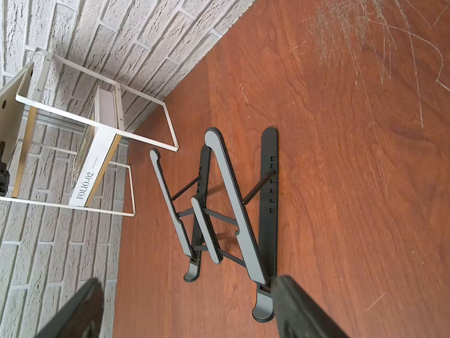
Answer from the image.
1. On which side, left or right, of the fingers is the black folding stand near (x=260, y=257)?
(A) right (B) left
A
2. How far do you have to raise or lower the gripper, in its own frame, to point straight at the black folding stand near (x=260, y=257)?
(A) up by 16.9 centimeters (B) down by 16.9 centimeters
B
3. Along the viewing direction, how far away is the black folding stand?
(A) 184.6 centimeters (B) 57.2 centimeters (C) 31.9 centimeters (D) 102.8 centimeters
C
